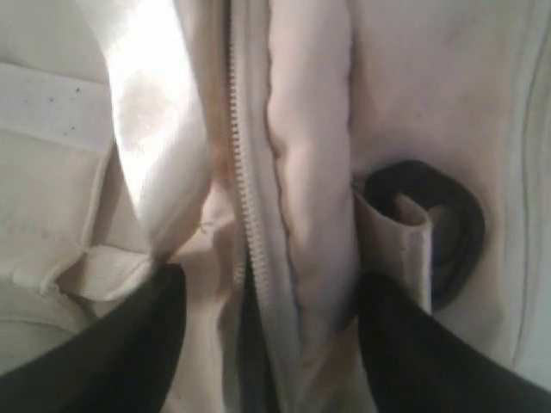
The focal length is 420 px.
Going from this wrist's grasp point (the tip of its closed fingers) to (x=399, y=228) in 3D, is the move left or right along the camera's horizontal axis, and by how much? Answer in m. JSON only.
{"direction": "right", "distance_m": 0.030}

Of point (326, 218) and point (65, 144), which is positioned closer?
point (326, 218)

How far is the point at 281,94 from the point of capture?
0.092 meters

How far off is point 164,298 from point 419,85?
91mm

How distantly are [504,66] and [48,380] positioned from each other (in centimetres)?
13.5

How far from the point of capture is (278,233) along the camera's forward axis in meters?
0.096

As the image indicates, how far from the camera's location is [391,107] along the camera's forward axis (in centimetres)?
12.2

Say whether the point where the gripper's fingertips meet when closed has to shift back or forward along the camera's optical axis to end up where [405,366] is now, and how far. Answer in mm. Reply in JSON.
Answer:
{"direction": "back", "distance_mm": 34}

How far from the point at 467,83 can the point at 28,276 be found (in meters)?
0.156

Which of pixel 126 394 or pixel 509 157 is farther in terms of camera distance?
pixel 509 157

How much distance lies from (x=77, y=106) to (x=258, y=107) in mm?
108

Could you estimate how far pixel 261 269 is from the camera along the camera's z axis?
0.095 m

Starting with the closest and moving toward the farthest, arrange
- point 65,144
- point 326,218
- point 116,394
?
point 116,394 < point 326,218 < point 65,144

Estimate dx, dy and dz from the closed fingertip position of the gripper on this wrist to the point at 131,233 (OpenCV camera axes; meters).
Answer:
(-0.054, -0.015, 0.043)

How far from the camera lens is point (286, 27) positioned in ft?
0.303

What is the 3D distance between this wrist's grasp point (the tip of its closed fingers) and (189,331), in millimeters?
28

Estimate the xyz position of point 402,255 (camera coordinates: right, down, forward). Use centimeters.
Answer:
(3.0, 1.6, 10.0)

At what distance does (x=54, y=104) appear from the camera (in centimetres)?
17.2

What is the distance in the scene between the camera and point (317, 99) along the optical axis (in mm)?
94

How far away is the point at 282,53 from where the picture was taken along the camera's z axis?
9.2 centimetres

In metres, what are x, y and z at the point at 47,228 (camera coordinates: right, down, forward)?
(-0.087, 0.015, 0.165)

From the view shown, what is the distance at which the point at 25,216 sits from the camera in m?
0.167

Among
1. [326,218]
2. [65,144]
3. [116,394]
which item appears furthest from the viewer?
[65,144]

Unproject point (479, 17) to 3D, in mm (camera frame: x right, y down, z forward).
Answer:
(60, -50, 125)

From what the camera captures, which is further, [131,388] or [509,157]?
[509,157]

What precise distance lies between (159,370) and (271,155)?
0.182ft

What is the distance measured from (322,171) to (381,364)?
0.155ft
